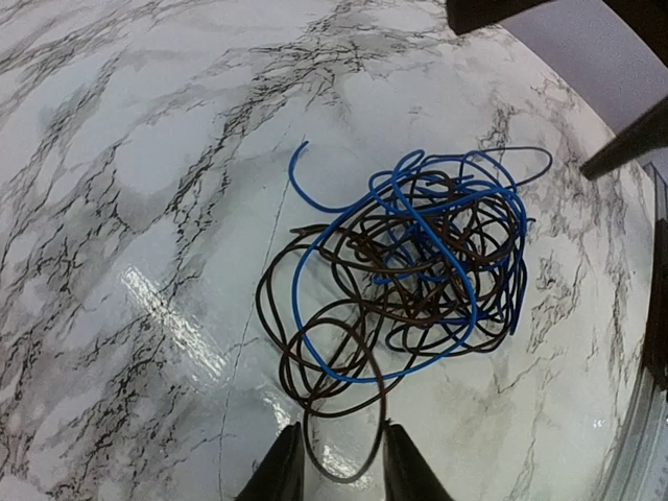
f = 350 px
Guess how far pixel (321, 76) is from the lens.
Maybe 20.4 centimeters.
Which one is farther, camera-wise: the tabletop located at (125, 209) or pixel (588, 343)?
Pixel (588, 343) is farther.
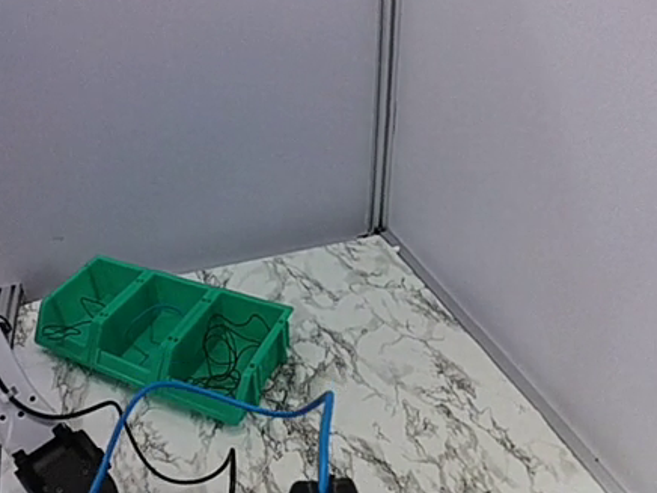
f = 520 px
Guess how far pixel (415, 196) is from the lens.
Maybe 94.8 centimeters.
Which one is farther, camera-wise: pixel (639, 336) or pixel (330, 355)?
Pixel (330, 355) is farther.
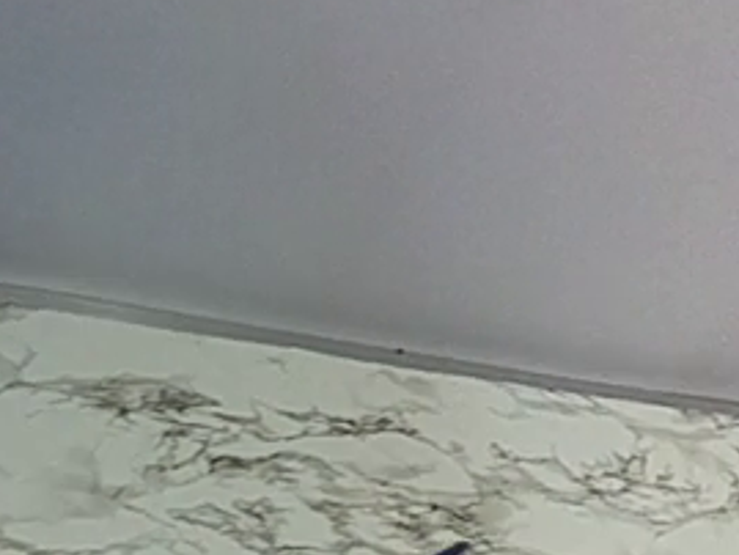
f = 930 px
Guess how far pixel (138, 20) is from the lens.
Maybe 52.0 centimeters.
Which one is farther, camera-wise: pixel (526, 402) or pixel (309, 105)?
Pixel (526, 402) is farther.
